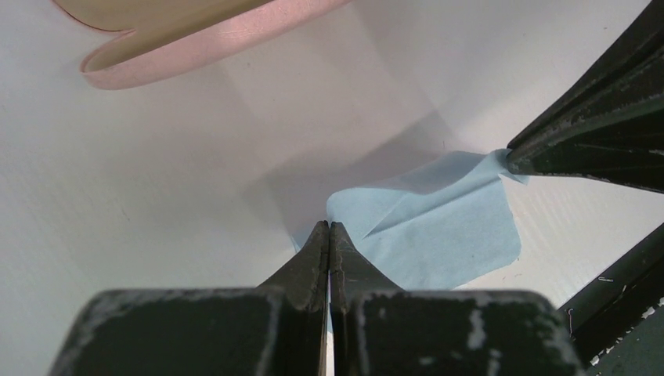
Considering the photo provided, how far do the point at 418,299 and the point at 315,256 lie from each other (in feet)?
0.232

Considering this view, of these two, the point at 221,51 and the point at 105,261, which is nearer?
the point at 221,51

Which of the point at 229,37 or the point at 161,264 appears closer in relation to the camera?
the point at 229,37

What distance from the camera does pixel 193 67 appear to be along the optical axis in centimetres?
14.4

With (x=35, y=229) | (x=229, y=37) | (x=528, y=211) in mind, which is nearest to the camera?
(x=229, y=37)

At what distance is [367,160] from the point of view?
0.200 metres

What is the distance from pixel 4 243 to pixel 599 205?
34.9cm

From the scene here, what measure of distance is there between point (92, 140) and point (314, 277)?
0.516 ft

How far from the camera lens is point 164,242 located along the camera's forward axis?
0.178 m

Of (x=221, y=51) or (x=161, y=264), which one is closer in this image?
(x=221, y=51)

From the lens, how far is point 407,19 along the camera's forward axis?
0.210 metres

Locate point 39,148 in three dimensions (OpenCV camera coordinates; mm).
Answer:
(-150, -22, 170)

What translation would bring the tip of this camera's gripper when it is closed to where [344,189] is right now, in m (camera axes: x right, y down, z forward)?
(0.008, -0.018, 0.044)

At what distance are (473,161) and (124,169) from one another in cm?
19.7

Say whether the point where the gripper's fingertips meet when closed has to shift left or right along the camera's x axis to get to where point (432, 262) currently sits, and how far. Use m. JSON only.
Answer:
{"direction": "right", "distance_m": 0.061}

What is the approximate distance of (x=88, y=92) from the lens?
0.175 metres

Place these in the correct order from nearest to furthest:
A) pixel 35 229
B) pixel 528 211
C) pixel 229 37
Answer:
pixel 229 37
pixel 35 229
pixel 528 211

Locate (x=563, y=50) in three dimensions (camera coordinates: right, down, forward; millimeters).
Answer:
(157, -96, 229)

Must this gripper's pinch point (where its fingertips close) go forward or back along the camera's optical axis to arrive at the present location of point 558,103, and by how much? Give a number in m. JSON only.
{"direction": "back", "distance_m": 0.023}

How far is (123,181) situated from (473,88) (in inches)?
8.36

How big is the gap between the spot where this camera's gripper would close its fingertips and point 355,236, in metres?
0.043

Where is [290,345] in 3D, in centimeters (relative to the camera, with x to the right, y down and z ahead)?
(-0.6, 2.0, 4.3)

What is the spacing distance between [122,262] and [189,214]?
4.1 cm

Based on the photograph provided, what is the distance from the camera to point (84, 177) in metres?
0.173

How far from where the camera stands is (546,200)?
0.221 metres

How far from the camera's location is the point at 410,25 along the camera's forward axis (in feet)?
0.689

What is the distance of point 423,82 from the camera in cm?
20.9
